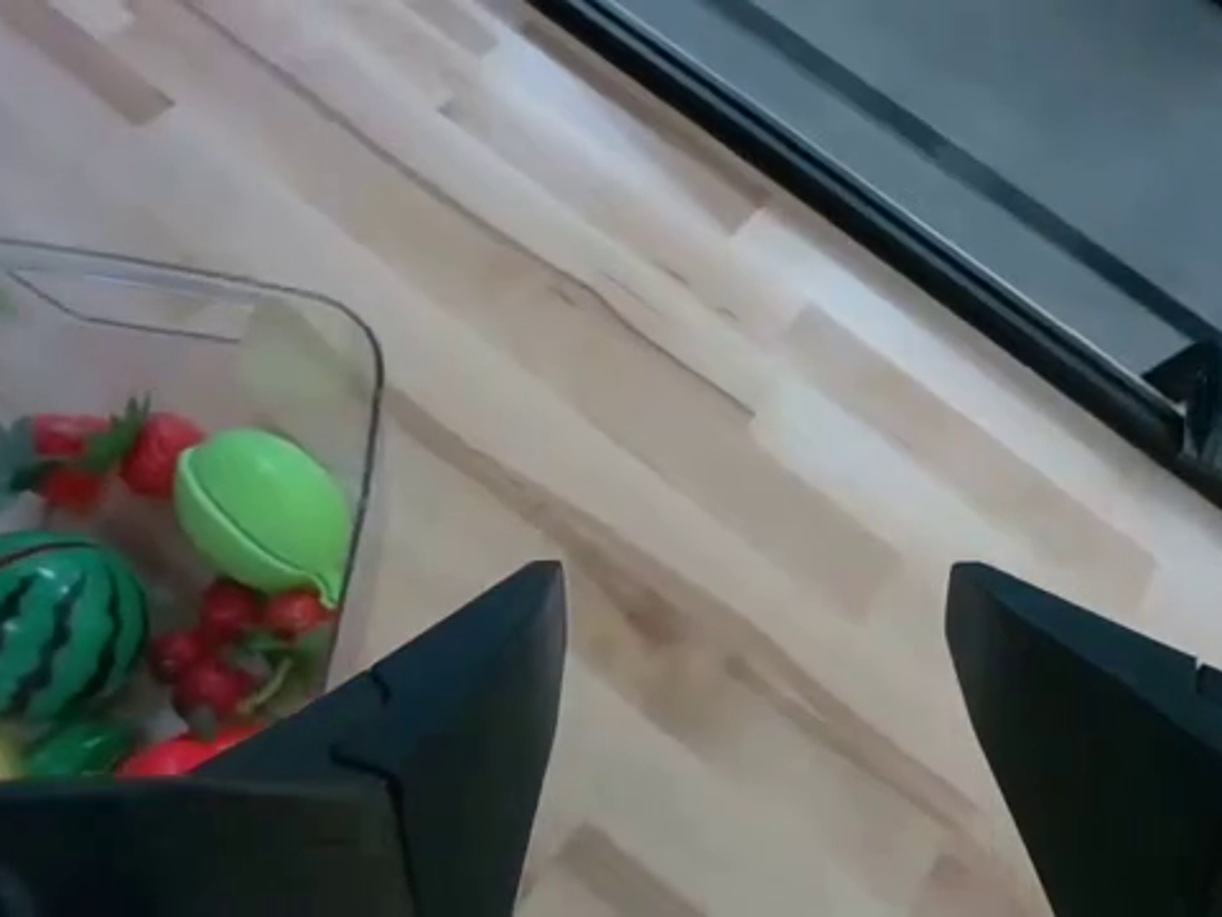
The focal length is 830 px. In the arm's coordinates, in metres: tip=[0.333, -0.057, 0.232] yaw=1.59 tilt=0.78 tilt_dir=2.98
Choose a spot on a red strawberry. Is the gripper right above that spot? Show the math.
Red strawberry: at (171, 434)
Where the gripper would land: (622, 739)
Error right in the image ≈ -0.177 m
Error up in the image ≈ 0.103 m
Image right, in the arm's axes = (cos(yaw), sin(yaw)) = (cos(1.59), sin(1.59)) = (-0.019, 1.000)
Image up, in the arm's axes = (-sin(yaw), cos(yaw)) = (-1.000, -0.019)
Move = error right * image right + error up * image up = -0.177 * (-0.019, 1.000) + 0.103 * (-1.000, -0.019) = (-0.100, -0.179) m
Target = tip + move = (0.333, -0.057) + (-0.100, -0.179) = (0.233, -0.236) m
Distance to move = sqrt((-0.100)^2 + (-0.179)^2) = 0.205 m
Lined up (within 0.02 m)? 0.205 >= 0.02, so no
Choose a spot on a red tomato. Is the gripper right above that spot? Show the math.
Red tomato: at (171, 755)
Where the gripper would land: (622, 739)
Error right in the image ≈ -0.143 m
Error up in the image ≈ -0.011 m
Image right, in the arm's axes = (cos(yaw), sin(yaw)) = (cos(1.59), sin(1.59)) = (-0.019, 1.000)
Image up, in the arm's axes = (-sin(yaw), cos(yaw)) = (-1.000, -0.019)
Move = error right * image right + error up * image up = -0.143 * (-0.019, 1.000) + (-0.011) * (-1.000, -0.019) = (0.014, -0.143) m
Target = tip + move = (0.333, -0.057) + (0.014, -0.143) = (0.347, -0.200) m
Distance to move = sqrt(0.014^2 + (-0.143)^2) = 0.144 m
Lined up (within 0.02 m)? 0.144 >= 0.02, so no
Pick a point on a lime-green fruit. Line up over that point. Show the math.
Lime-green fruit: at (260, 505)
Where the gripper would land: (622, 739)
Error right in the image ≈ -0.135 m
Error up in the image ≈ 0.073 m
Image right, in the arm's axes = (cos(yaw), sin(yaw)) = (cos(1.59), sin(1.59)) = (-0.019, 1.000)
Image up, in the arm's axes = (-sin(yaw), cos(yaw)) = (-1.000, -0.019)
Move = error right * image right + error up * image up = -0.135 * (-0.019, 1.000) + 0.073 * (-1.000, -0.019) = (-0.070, -0.136) m
Target = tip + move = (0.333, -0.057) + (-0.070, -0.136) = (0.263, -0.193) m
Distance to move = sqrt((-0.070)^2 + (-0.136)^2) = 0.153 m
Already lined up (within 0.02 m)? 0.153 >= 0.02, so no
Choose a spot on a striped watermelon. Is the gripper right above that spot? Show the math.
Striped watermelon: at (29, 607)
Where the gripper would land: (622, 739)
Error right in the image ≈ -0.188 m
Error up in the image ≈ 0.030 m
Image right, in the arm's axes = (cos(yaw), sin(yaw)) = (cos(1.59), sin(1.59)) = (-0.019, 1.000)
Image up, in the arm's axes = (-sin(yaw), cos(yaw)) = (-1.000, -0.019)
Move = error right * image right + error up * image up = -0.188 * (-0.019, 1.000) + 0.030 * (-1.000, -0.019) = (-0.026, -0.189) m
Target = tip + move = (0.333, -0.057) + (-0.026, -0.189) = (0.307, -0.246) m
Distance to move = sqrt((-0.026)^2 + (-0.189)^2) = 0.191 m
Lined up (within 0.02 m)? 0.191 >= 0.02, so no
